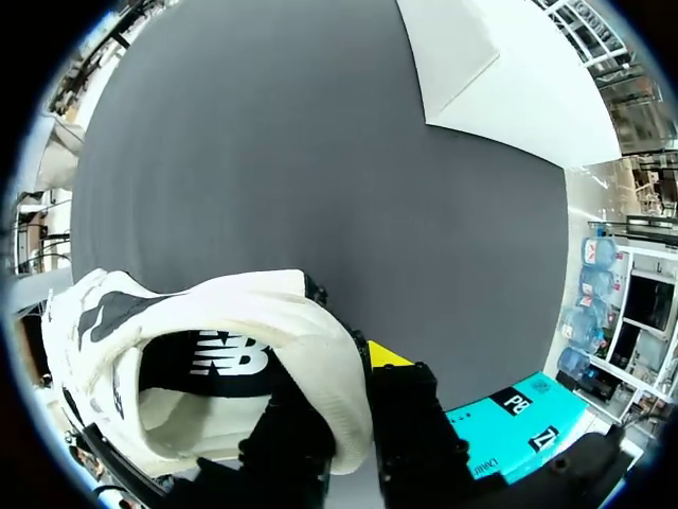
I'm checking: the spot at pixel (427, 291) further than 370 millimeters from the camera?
no

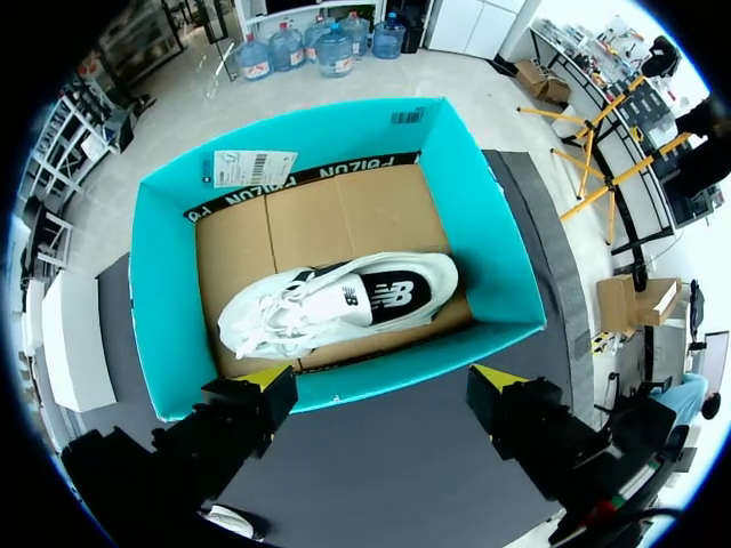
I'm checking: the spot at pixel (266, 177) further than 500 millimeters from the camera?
no

